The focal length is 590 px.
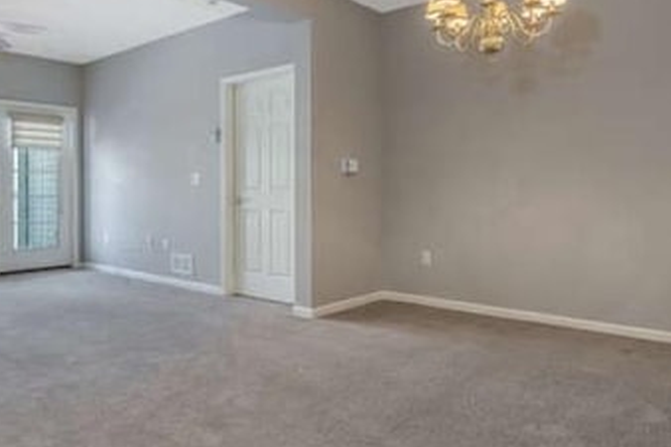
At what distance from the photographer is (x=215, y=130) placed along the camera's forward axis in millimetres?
6030

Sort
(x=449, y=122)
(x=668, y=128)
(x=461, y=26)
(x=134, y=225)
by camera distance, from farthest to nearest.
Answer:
(x=134, y=225), (x=449, y=122), (x=668, y=128), (x=461, y=26)

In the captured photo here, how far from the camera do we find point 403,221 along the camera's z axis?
5.79 meters

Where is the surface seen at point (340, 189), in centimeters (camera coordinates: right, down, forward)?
(1, -31, 539)

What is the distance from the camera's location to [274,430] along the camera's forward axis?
8.80 feet

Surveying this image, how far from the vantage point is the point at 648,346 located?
4391 mm

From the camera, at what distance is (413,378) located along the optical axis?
11.6 ft

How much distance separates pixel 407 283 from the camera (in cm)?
579

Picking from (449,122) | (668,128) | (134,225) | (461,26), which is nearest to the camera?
(461,26)

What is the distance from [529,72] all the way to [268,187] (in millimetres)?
2496

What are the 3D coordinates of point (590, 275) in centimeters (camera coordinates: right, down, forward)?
(192, 39, 483)

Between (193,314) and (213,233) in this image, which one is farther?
(213,233)

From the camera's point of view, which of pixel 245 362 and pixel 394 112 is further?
pixel 394 112

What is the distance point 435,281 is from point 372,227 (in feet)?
2.54

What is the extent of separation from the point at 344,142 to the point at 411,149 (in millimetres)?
714

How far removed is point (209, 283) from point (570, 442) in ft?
13.5

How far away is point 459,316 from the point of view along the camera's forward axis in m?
5.21

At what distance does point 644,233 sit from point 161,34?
5.02 metres

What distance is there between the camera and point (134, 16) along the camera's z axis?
5.65 meters

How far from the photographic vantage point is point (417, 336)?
4.48 meters

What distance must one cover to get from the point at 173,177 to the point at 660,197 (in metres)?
4.54

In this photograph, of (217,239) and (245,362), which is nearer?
(245,362)

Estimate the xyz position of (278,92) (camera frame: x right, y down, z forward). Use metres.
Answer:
(-0.58, -1.28, 5.69)
